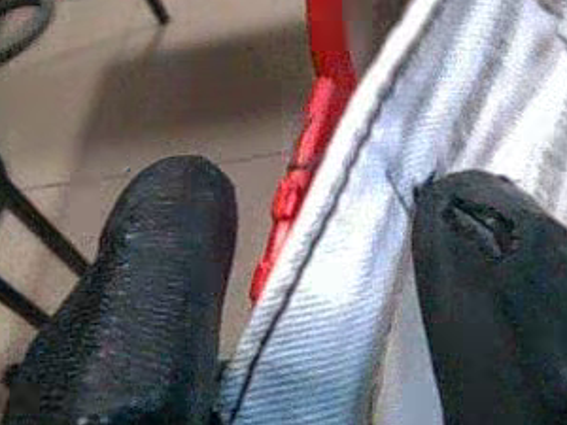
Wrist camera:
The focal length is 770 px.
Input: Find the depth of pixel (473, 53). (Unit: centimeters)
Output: 11.6 cm
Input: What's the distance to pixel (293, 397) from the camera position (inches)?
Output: 3.3 in
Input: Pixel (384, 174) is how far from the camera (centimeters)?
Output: 9.7 cm
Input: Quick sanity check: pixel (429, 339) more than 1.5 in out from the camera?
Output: Yes
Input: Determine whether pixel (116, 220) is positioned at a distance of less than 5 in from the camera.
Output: Yes
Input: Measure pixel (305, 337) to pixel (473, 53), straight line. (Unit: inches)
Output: 2.2 in
